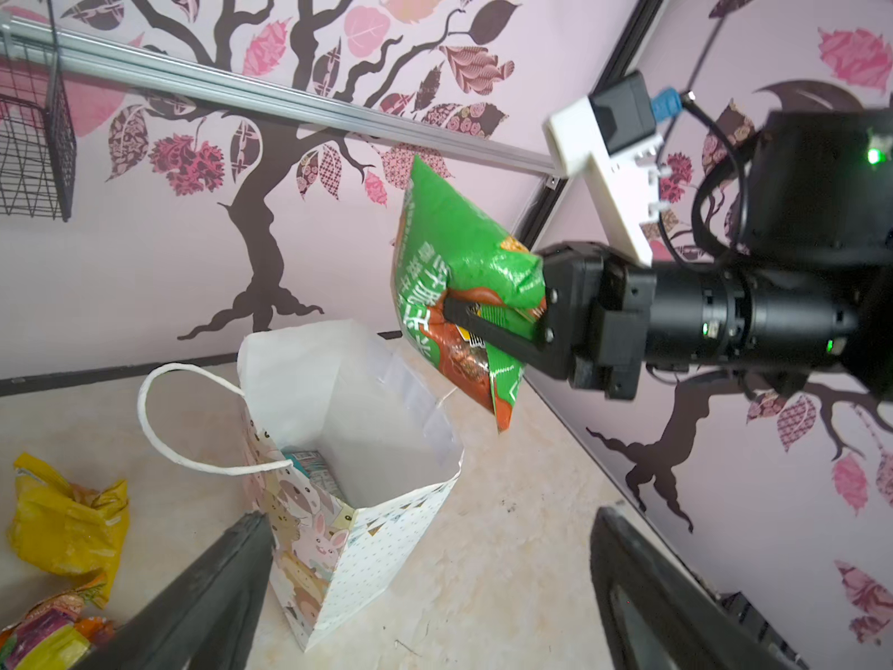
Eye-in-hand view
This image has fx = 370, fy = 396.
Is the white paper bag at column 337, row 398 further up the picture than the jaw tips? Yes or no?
yes
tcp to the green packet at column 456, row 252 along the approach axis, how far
approx. 13 centimetres
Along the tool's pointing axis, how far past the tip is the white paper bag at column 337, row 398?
approx. 35 centimetres
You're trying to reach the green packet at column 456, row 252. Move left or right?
right
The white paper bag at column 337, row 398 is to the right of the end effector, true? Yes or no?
no
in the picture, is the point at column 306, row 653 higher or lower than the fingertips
lower
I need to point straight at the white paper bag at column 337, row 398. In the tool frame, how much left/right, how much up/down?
left 12 centimetres, down 23 centimetres
